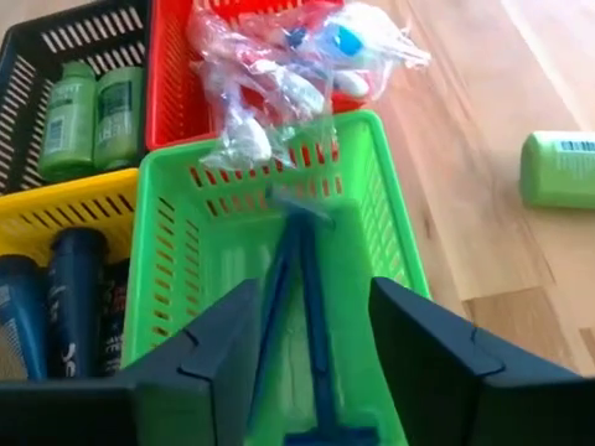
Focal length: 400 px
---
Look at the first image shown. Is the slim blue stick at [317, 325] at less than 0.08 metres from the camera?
No
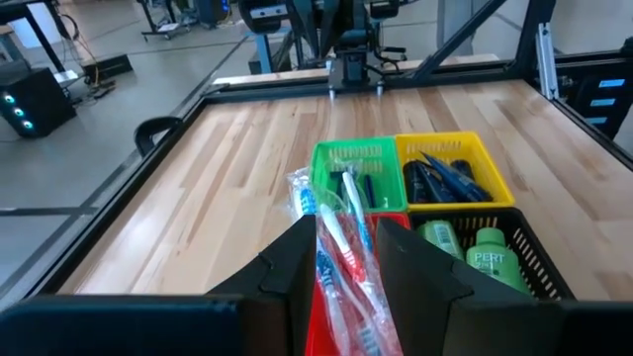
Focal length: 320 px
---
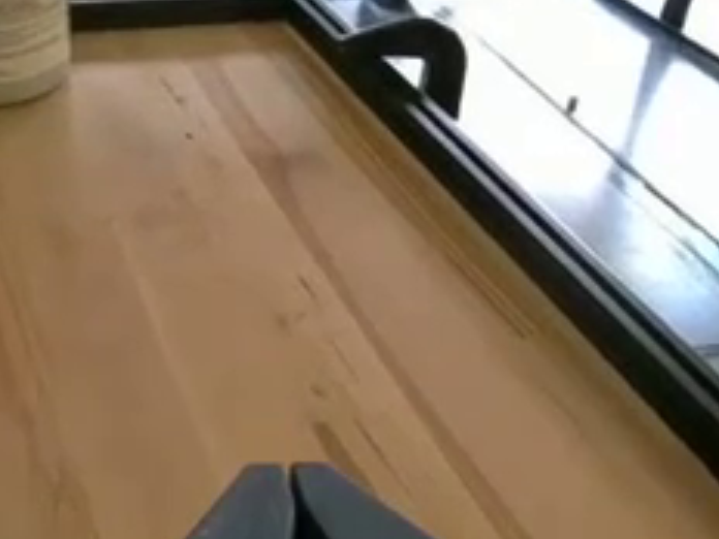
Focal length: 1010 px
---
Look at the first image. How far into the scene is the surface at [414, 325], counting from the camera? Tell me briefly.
Roughly 0.078 metres.
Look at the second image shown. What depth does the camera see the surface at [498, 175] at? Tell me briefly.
Close to 0.369 metres.
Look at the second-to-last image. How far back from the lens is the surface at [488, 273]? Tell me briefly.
Somewhere near 0.256 metres.
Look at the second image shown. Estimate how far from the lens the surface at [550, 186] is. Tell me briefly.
Depth: 0.425 metres.
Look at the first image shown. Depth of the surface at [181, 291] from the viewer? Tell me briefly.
0.186 metres from the camera.
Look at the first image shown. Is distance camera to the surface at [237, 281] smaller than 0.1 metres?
No
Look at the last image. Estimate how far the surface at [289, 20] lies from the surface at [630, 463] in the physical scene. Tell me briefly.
Straight line: 0.441 metres.
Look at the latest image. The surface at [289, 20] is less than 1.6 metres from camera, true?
Yes
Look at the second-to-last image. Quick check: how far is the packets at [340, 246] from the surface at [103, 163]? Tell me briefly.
About 2.944 metres, straight-line.
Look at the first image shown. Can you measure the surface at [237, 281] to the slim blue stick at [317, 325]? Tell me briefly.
Roughly 0.049 metres.
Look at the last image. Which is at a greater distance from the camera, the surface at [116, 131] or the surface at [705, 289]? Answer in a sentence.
That would be the surface at [705, 289].
